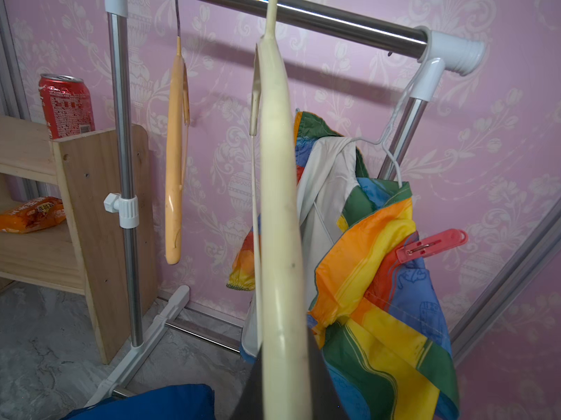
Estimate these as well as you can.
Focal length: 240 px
In the depth comparison of the red clothespin at pixel <429, 245> and the surface at <88, 100>, the closer one is the red clothespin at pixel <429, 245>.
The red clothespin at pixel <429, 245> and the rainbow jacket at pixel <367, 262> sit about 2.2 inches from each other.
Of the surface at <424, 311> and the rainbow jacket at pixel <367, 262>, the more remote from the camera is the rainbow jacket at pixel <367, 262>.
The camera depth at the surface at <433, 79> is 9.1 inches.
Relative to the camera, the surface at <53, 218> sits at a depth of 22.3 inches.
The distance between the lens and the surface at <209, 209> is 23.9 inches.
